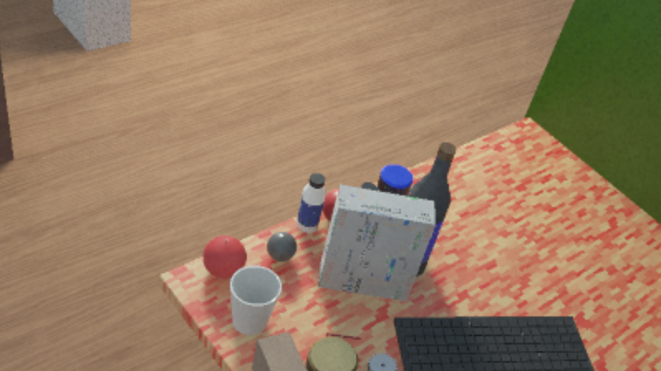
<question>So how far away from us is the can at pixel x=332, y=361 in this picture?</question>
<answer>1.34 m</answer>
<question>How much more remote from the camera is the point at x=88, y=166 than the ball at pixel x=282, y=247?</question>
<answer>1.24 m</answer>
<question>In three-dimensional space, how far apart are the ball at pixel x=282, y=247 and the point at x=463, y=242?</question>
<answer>0.39 m</answer>
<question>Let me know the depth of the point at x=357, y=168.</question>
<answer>2.94 m</answer>
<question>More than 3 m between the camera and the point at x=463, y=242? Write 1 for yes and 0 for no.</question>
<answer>0</answer>
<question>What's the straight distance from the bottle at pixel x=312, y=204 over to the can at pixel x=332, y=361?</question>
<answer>0.32 m</answer>
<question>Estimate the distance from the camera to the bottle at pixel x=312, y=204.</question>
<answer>1.53 m</answer>
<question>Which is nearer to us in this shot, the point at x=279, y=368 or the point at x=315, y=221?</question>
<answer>the point at x=279, y=368</answer>
